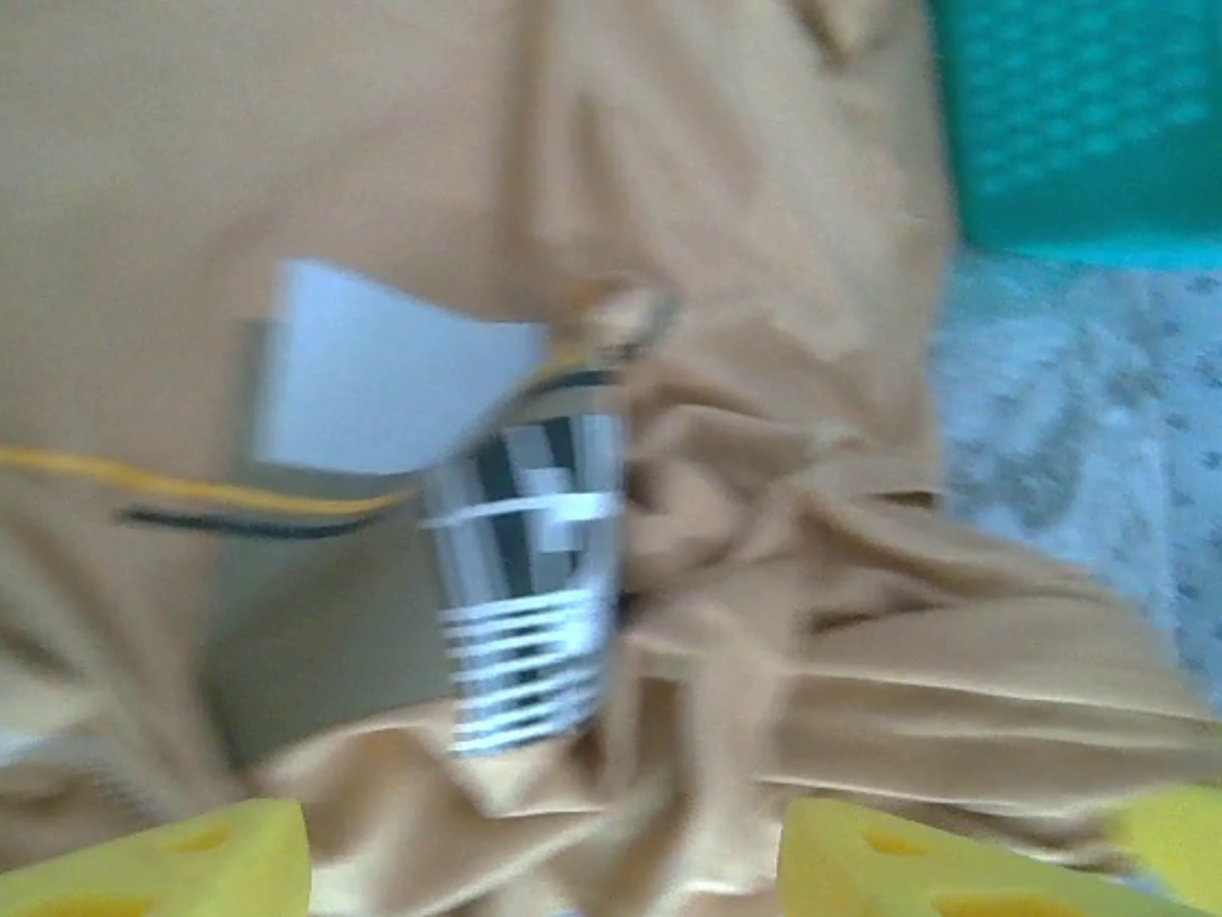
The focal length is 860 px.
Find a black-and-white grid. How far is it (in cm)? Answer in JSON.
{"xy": [527, 510], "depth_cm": 14.8}
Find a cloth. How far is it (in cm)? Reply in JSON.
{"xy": [69, 187], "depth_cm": 14.9}
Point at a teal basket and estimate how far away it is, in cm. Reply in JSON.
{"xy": [1082, 99], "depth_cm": 30.6}
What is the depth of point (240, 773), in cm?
15.2
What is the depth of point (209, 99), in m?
0.165
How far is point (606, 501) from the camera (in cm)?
15.8
